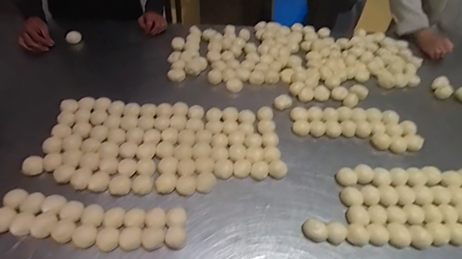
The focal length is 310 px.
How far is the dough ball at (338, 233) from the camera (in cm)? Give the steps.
Edge pixels: (336, 221), (336, 245)
True size ~ 4.9 cm
Size in pixels = 245 - 221 = 24 px
Depth = focal length * true size / size in pixels = 310 * 4.9 / 24 = 63.3 cm
